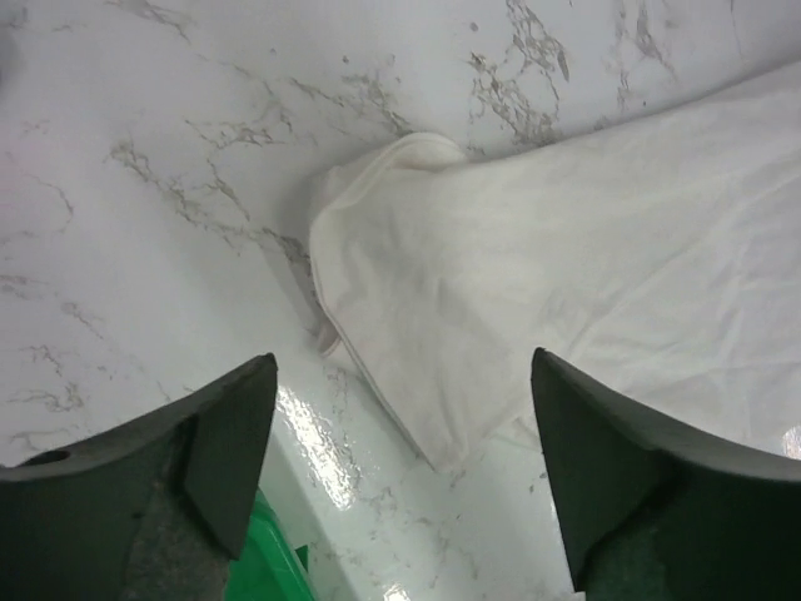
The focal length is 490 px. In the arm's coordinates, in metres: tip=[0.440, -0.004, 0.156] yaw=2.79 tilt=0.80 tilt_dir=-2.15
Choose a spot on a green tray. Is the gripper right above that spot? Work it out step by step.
Green tray: at (257, 582)
Going straight down, the gripper lands at: (350, 309)
Offset right in the image: about -0.060 m
Offset up in the image: about -0.162 m
Image right, in the arm's axes = (cos(yaw), sin(yaw)) = (cos(2.79), sin(2.79)) = (-0.939, 0.344)
Image up, in the arm's axes = (-sin(yaw), cos(yaw)) = (-0.344, -0.939)
Move = offset right * image right + offset up * image up = -0.060 * (-0.939, 0.344) + (-0.162) * (-0.344, -0.939) = (0.112, 0.131) m
New position = tip + move = (0.440, -0.004) + (0.112, 0.131) = (0.552, 0.127) m
Length of the move = sqrt(0.112^2 + 0.131^2) = 0.172 m
Lined up (within 0.02 m)? 0.172 >= 0.02, so no
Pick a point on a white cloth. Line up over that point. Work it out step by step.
White cloth: at (632, 249)
Going straight down, the gripper lands at: (350, 309)
Offset right in the image: about 0.193 m
Offset up in the image: about 0.034 m
Image right, in the arm's axes = (cos(yaw), sin(yaw)) = (cos(2.79), sin(2.79)) = (-0.939, 0.344)
Image up, in the arm's axes = (-sin(yaw), cos(yaw)) = (-0.344, -0.939)
Move = offset right * image right + offset up * image up = 0.193 * (-0.939, 0.344) + 0.034 * (-0.344, -0.939) = (-0.193, 0.034) m
New position = tip + move = (0.440, -0.004) + (-0.193, 0.034) = (0.247, 0.030) m
Length of the move = sqrt((-0.193)^2 + 0.034^2) = 0.196 m
Lined up already (within 0.02 m)? 0.196 >= 0.02, so no
